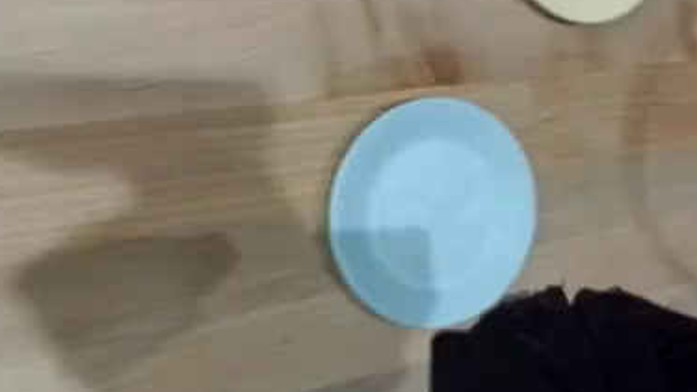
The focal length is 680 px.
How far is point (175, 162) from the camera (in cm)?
29.2
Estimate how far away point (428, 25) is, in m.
0.334
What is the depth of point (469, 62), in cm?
34.6
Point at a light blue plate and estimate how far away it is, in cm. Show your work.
Location: (433, 182)
Opposite edges: (354, 292), (510, 136)
Size in pixels = √((510 - 354)² + (292 - 136)²) = 221 px
Actual size ≈ 11.5 cm
Depth = focal length × actual size / size in pixels = 680 × 11.5 / 221 = 35.4 cm
